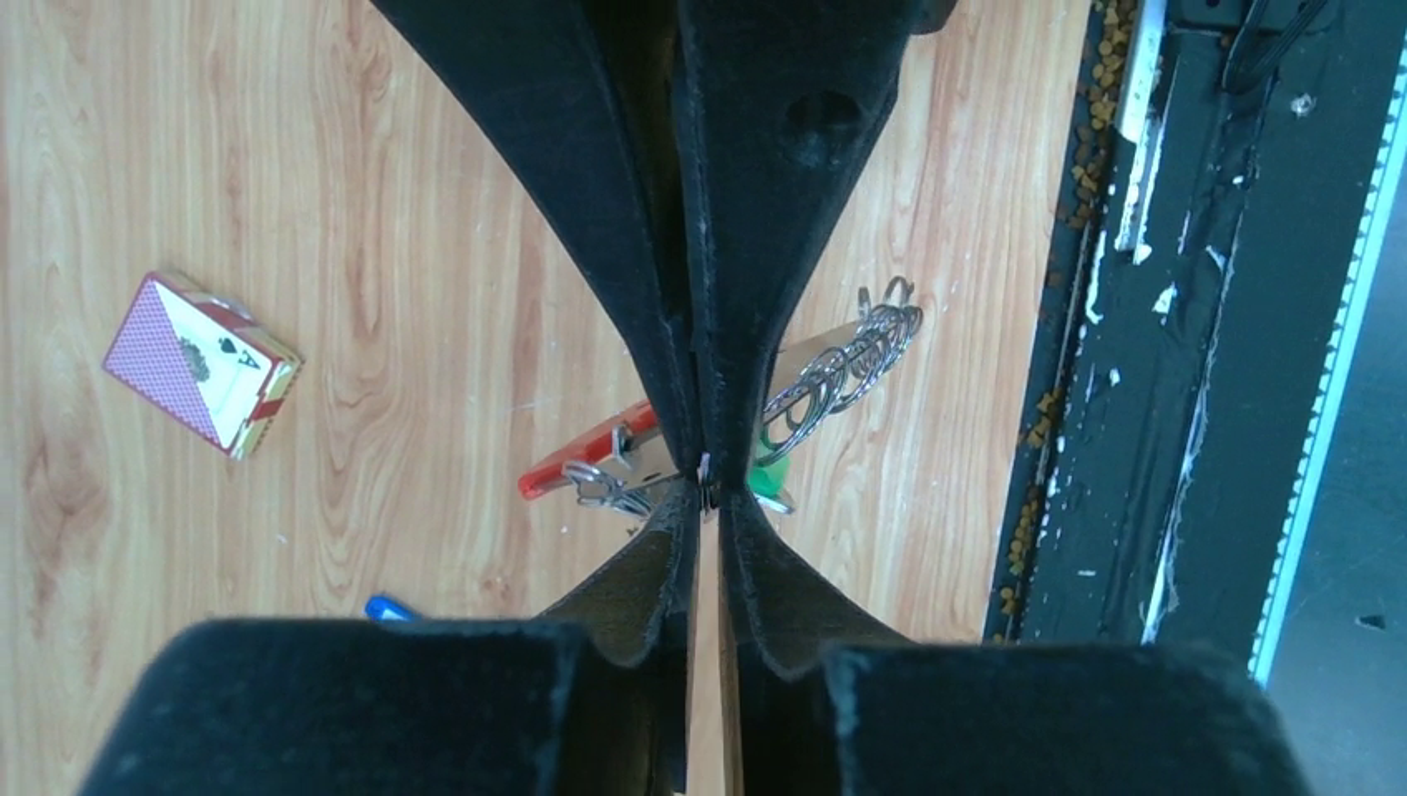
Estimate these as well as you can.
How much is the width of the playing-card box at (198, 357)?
3.8 inches.
